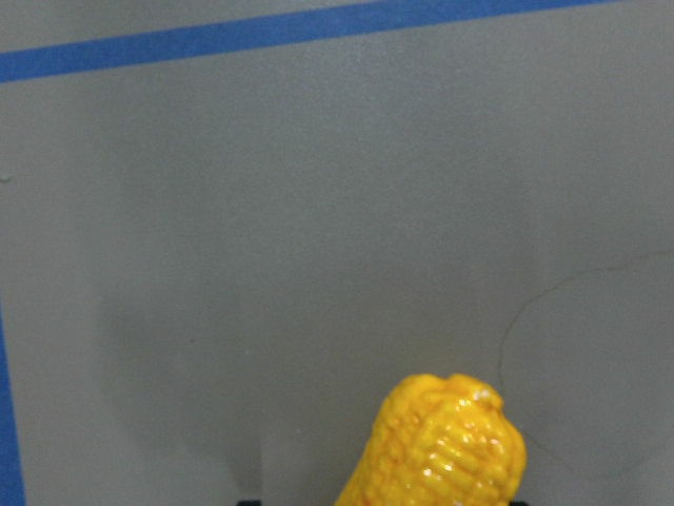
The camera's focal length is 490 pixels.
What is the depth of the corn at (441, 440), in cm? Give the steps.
Physical size: about 4.3 cm
Edges: (370, 440), (522, 440)
Size in the image = 522 - 370 = 152 px
Depth = focal length * physical size / size in the image = 490 * 4.3 / 152 = 13.9 cm
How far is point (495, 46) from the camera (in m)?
0.163
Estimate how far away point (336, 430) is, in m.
0.168
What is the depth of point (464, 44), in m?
0.163
